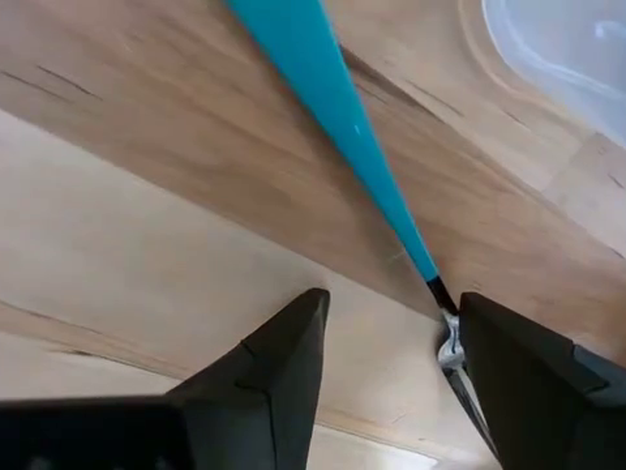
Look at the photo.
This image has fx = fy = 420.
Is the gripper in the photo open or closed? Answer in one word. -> Open
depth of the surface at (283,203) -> 99 millimeters
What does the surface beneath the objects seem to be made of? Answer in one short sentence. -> It seems to be made of wood.
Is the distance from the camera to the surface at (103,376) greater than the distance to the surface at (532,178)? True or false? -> true
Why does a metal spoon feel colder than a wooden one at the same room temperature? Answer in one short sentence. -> Metal conducts heat away from your hand faster than wood does.
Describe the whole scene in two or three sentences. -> A close-up view looks down at a light brown wooden surface, with two black gripper fingers reaching in from the bottom. A long teal item that narrows to a black and shiny metallic part runs down from the top towards the right finger. Part of a clear or whitish container shows in the top right corner.
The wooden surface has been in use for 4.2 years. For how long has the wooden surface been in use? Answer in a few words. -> 4.2 years
